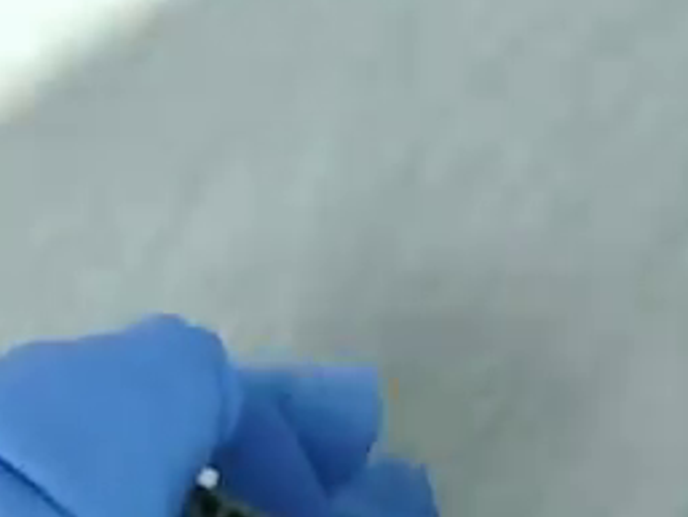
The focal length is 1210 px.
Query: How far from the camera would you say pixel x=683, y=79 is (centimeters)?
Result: around 38.1 centimetres
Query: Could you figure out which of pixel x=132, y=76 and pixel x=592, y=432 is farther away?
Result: pixel x=132, y=76
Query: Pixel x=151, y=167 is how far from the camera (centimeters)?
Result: around 37.6 centimetres
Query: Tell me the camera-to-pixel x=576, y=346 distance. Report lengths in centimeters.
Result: around 34.3 centimetres
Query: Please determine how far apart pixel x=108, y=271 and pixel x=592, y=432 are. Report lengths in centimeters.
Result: around 14.4 centimetres
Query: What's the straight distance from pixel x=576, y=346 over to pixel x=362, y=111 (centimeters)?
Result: around 9.8 centimetres
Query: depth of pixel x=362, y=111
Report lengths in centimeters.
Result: around 38.1 centimetres
